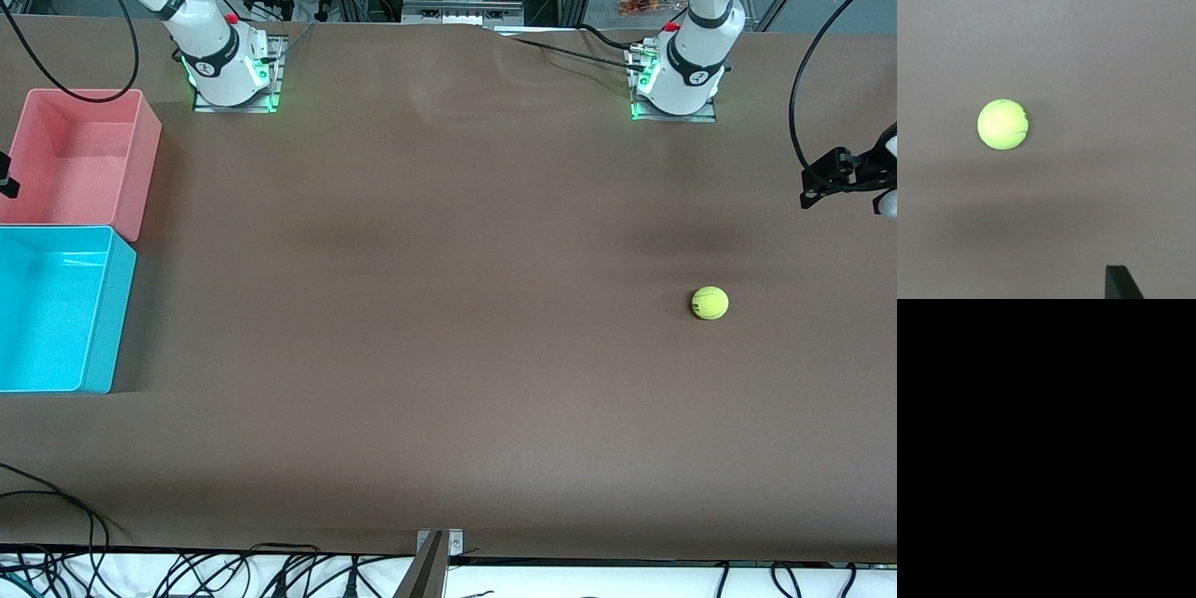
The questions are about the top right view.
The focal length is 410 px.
Q1. 2 in: is the ball at (1002, 124) wider than that? Yes or no?
A1. yes

